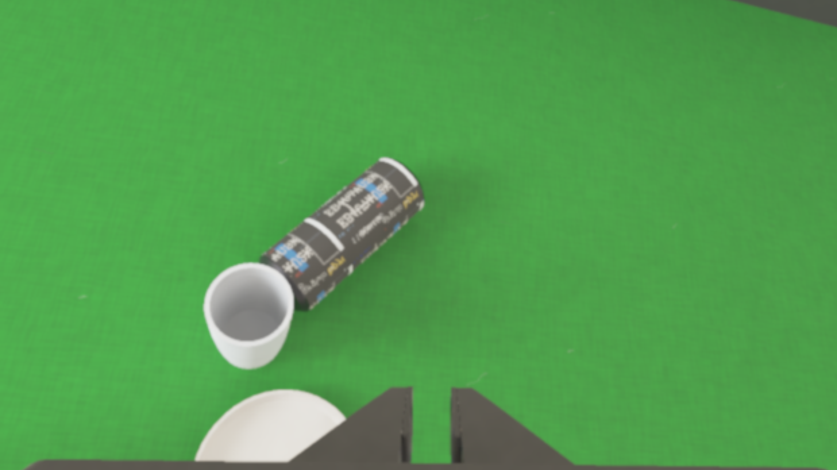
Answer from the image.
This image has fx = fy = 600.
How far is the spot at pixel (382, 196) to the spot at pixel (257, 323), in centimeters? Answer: around 13.2 cm
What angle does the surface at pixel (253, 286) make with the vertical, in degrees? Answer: around 1 degree
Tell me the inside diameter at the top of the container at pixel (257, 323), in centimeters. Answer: around 4.6 cm
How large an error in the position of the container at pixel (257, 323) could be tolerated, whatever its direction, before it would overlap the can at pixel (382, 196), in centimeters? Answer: around 0.9 cm
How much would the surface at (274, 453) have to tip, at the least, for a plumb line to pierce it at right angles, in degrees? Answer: around 0 degrees
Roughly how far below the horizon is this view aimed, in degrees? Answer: around 64 degrees
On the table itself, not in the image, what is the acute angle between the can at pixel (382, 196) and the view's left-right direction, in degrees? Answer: around 47 degrees
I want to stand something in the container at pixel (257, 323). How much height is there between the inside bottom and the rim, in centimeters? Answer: around 8.6 cm
